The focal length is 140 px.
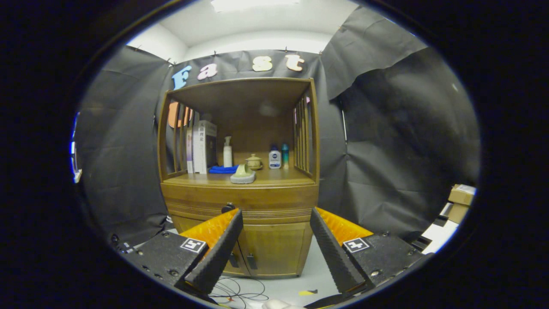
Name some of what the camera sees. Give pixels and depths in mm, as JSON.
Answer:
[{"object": "folded blue cloth", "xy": [222, 169], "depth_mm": 578}, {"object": "small lidded pot", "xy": [254, 162], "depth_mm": 664}, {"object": "teal bottle", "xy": [285, 155], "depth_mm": 730}]

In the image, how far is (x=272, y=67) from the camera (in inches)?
42.47

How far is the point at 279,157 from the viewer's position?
2.335 ft

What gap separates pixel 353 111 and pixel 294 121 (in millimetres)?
530

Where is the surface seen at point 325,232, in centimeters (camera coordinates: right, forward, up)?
(3.8, 9.2, -7.2)

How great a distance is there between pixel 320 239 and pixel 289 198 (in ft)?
0.97

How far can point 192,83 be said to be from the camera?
3.354 feet

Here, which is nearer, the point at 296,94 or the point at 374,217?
the point at 296,94

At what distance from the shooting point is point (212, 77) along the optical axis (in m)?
1.04

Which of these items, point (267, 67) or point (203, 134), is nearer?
point (203, 134)

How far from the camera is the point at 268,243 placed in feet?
1.29

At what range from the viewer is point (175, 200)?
355 millimetres

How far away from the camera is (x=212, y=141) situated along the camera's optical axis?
65.5 centimetres

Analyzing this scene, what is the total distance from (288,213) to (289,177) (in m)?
0.15

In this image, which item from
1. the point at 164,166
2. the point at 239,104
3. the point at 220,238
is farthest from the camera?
the point at 239,104

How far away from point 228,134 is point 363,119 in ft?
2.85

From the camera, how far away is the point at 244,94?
502 millimetres

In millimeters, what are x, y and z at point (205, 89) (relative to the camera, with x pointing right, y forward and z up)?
(-274, 407, 287)
